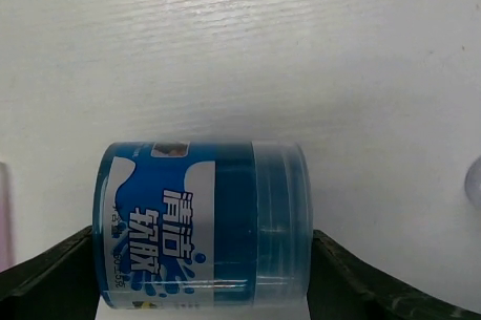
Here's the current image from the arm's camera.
width across the blue labelled jar: 3 in.
the blue-and-white label @ (158, 213) major axis length: 2 in.
measured depth of the blue labelled jar: 5 in.
the blue-and-white label @ (158, 213) depth estimate: 5 in.
